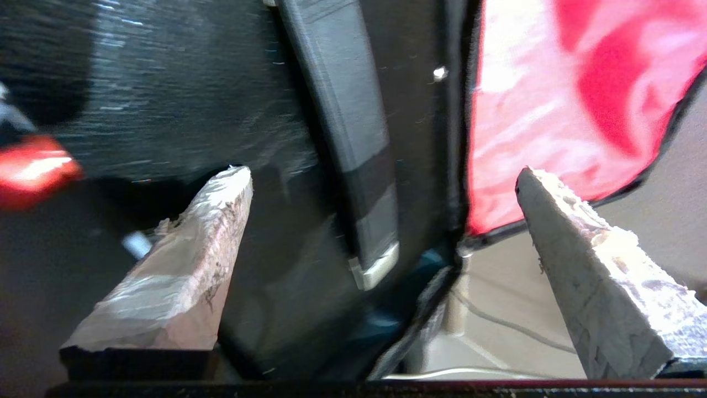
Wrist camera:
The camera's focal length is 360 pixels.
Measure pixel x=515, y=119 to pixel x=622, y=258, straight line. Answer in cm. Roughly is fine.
Approx. 19cm.
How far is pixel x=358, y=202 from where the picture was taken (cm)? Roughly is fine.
Approx. 19cm.
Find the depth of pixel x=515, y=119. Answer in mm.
Approx. 243mm.
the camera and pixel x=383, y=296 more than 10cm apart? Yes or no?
Yes.
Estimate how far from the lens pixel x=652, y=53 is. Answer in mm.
Approx. 231mm.
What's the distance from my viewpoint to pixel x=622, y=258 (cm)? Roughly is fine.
Approx. 8cm.
